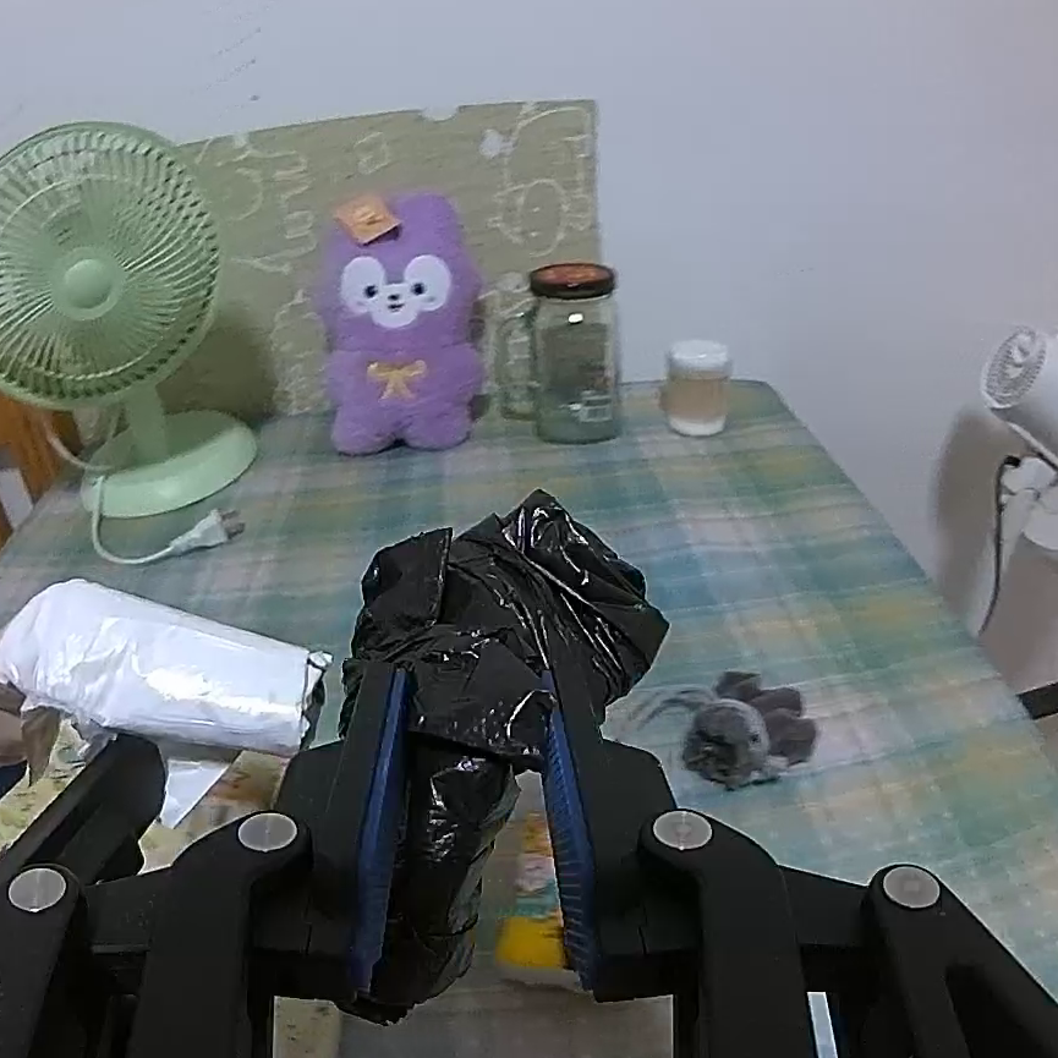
If the black plastic bag at (478, 613) were picked up and set down at the small cup at (696, 365), it would have traveled across the image to the right.
compared to the purple plush at (398, 297), the small cup at (696, 365) is more to the right in this shot.
The depth of the black plastic bag at (478, 613) relative to the small cup at (696, 365), from the camera's perspective: closer.
Along the camera's depth axis, the black plastic bag at (478, 613) relative to the purple plush at (398, 297) is closer.
Considering only the image's vertical axis, the way the small cup at (696, 365) lies from the black plastic bag at (478, 613) is up.
